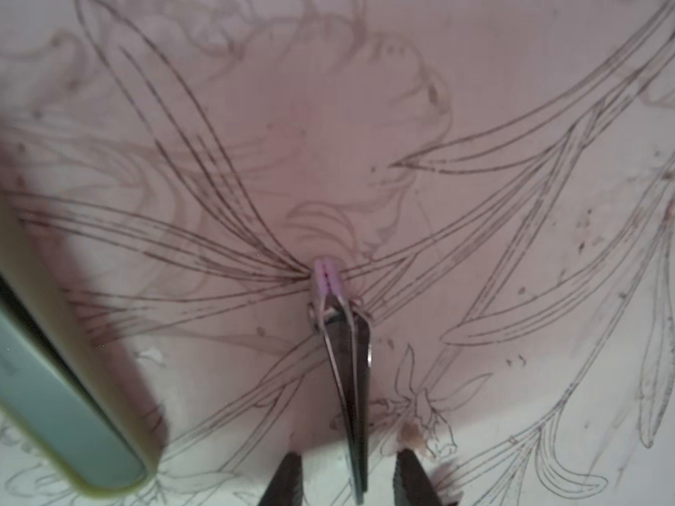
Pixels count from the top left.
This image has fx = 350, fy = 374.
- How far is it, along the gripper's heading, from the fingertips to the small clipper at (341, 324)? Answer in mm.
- 7 millimetres.
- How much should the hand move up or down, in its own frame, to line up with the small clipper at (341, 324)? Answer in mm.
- 41 millimetres up.
